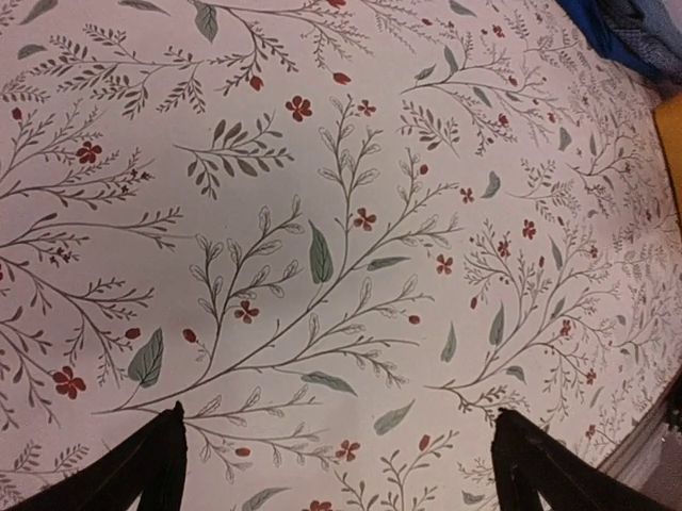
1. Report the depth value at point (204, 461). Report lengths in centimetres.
16.8 centimetres
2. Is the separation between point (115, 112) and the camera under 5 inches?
no
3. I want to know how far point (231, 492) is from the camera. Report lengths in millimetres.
170 millimetres
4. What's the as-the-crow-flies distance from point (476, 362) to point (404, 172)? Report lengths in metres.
0.139 metres
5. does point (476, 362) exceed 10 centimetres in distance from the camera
yes
